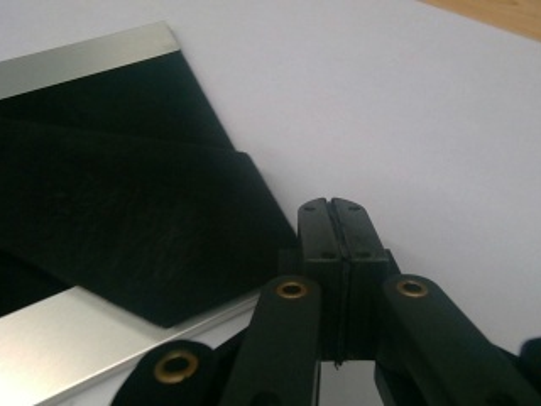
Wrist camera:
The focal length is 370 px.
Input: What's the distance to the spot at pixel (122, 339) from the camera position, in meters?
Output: 0.116 meters
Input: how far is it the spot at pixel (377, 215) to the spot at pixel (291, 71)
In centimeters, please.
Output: 8.8 centimeters
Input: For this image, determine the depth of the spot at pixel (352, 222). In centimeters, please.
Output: 8.7 centimeters
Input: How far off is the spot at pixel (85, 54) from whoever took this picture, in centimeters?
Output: 19.2 centimeters
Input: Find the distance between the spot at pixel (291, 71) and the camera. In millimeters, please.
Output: 182 millimeters
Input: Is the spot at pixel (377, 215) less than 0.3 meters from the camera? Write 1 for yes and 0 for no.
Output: 1
